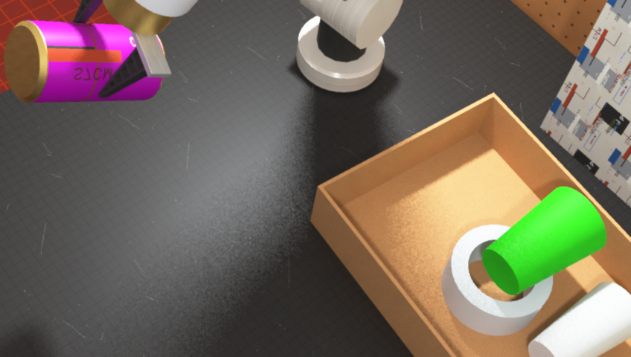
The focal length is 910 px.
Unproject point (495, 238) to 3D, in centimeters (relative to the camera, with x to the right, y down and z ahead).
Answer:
(20.0, 6.6, 101.0)

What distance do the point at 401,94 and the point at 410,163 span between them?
121 mm

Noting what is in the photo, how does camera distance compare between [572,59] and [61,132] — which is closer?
[61,132]

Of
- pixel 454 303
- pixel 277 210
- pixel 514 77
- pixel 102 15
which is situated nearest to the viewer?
pixel 454 303

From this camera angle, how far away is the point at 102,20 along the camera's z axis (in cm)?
222.7

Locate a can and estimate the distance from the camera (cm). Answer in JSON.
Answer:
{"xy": [71, 62], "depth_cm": 72.9}

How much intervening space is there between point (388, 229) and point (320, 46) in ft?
0.840

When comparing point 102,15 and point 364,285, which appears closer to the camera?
point 364,285

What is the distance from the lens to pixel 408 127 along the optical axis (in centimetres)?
114.5

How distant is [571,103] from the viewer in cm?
110.0

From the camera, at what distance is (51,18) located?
2212mm

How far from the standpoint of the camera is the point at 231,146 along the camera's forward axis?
3.608 feet

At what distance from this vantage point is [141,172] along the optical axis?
3.497ft

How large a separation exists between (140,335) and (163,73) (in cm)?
35.7

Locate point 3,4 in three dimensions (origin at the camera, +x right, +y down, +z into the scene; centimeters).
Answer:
(-76.2, -42.6, 222.1)

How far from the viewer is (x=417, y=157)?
1.093 metres

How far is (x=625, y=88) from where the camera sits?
1021mm
